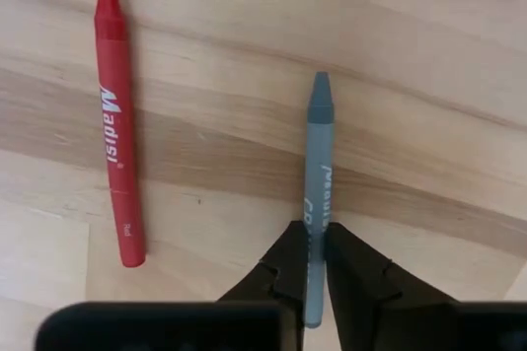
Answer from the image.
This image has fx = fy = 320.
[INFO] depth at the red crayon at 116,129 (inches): 3.7
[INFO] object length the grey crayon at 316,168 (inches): 3.2
